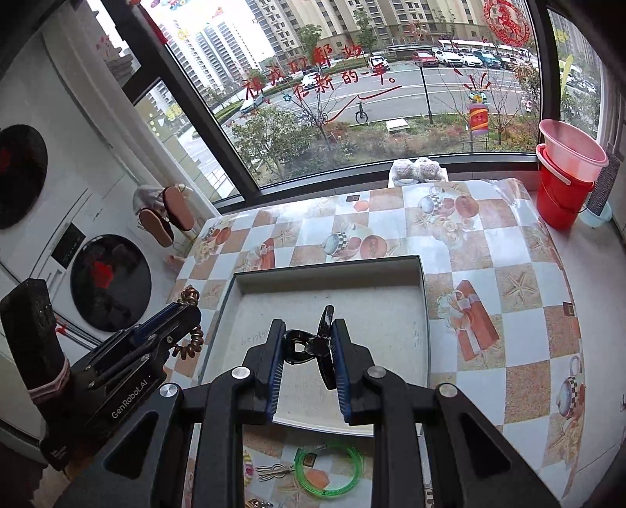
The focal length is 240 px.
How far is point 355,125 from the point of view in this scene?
0.962 metres

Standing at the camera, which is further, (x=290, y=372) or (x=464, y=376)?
(x=290, y=372)

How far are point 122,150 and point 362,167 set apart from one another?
1.303m

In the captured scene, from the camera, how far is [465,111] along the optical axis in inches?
28.93

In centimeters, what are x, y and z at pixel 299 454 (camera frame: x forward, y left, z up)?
(20.9, 0.7, -21.0)

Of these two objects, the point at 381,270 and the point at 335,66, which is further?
the point at 335,66

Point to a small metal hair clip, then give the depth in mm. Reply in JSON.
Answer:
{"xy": [273, 471], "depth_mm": 212}

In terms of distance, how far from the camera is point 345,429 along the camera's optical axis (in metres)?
0.219

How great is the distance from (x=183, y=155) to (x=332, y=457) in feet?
5.115

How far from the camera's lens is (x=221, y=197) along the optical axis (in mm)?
1566

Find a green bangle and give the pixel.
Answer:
(328,467)

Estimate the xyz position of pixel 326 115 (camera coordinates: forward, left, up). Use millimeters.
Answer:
(943, -92, 697)

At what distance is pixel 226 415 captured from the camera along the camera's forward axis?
5.6cm

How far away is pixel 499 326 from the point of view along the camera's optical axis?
208mm

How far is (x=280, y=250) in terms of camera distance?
1.415ft

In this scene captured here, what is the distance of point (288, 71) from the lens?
77.4 centimetres

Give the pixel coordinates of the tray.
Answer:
(423, 312)

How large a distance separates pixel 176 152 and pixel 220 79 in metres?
0.547

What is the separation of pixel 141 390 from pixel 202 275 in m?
0.407

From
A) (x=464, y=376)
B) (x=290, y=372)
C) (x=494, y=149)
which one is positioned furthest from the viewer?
(x=494, y=149)
